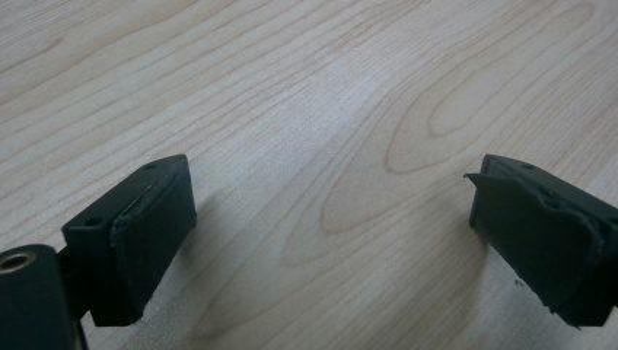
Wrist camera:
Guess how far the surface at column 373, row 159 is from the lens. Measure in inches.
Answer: Roughly 4.2 inches from the viewpoint.
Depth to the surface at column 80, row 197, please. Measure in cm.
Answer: I'd say 10.3 centimeters.
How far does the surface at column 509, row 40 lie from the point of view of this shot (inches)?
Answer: Close to 5.1 inches.
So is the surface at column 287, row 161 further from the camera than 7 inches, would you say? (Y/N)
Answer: N
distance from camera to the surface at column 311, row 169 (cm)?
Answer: Around 10.6 centimeters.
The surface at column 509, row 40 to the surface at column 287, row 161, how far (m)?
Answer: Approximately 0.105 meters.
